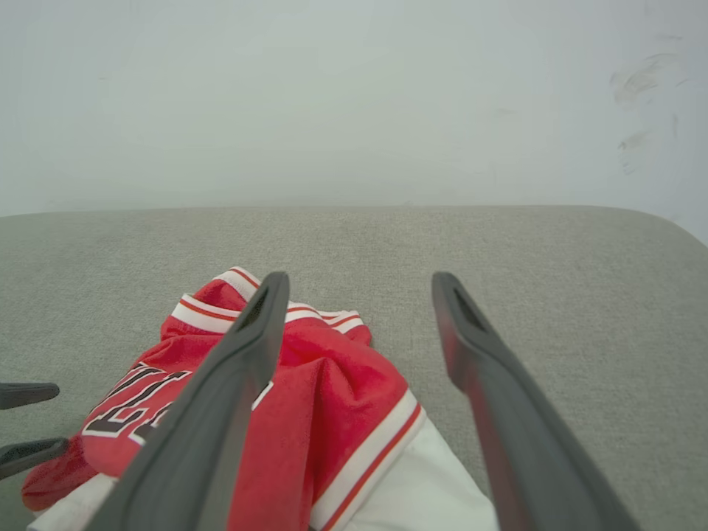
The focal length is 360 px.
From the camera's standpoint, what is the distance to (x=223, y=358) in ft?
0.252

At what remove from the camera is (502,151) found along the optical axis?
580mm

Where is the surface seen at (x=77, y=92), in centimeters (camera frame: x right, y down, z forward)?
(-48.4, -30.3, 60.6)

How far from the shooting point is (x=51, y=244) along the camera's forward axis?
46.0cm

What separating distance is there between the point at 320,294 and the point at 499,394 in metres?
0.265

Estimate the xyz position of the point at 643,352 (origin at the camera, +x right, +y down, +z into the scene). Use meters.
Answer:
(0.221, 0.067, 0.266)

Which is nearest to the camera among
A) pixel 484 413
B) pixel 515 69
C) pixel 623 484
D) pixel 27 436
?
pixel 484 413

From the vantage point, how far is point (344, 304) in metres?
0.319

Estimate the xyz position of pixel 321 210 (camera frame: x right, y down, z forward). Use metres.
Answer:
(-0.043, -0.075, 0.486)

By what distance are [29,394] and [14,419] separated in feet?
0.261

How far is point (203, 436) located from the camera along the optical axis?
0.062m

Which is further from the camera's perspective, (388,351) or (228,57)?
(228,57)

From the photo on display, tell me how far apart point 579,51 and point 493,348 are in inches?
23.02

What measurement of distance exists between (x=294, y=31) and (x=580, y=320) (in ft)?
1.710

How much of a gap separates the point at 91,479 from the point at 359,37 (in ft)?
1.859

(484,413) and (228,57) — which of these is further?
(228,57)

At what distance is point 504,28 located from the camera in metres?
0.478

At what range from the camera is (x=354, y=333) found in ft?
0.899

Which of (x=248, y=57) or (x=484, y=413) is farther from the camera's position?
(x=248, y=57)

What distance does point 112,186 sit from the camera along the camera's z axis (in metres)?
0.716

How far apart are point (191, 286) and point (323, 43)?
1.310 feet

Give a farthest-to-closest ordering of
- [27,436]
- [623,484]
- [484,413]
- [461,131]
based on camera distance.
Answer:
[461,131], [27,436], [623,484], [484,413]

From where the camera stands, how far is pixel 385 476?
204 millimetres
